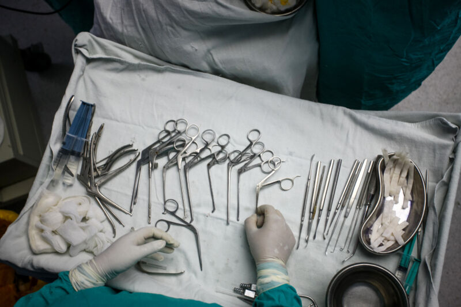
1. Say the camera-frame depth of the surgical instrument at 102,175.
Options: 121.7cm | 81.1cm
81.1cm
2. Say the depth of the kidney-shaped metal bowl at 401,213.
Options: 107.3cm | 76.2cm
76.2cm
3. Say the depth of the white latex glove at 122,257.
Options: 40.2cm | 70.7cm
70.7cm
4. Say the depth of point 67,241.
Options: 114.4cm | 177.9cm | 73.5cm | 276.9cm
73.5cm
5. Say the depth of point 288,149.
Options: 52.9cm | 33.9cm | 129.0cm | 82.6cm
82.6cm
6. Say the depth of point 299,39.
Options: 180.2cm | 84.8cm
84.8cm
